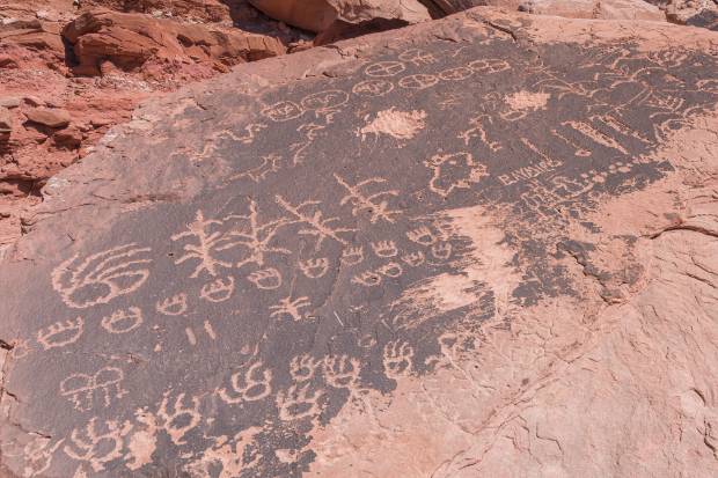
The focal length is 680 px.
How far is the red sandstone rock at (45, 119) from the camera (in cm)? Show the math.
Edges: (25, 115), (71, 119)
Physical size: about 24.8 cm
Size in pixels = sqrt((71 - 25)^2 + (119 - 115)^2) = 46 px
Depth = focal length * physical size / size in pixels = 680 * 24.8 / 46 = 366.6 cm
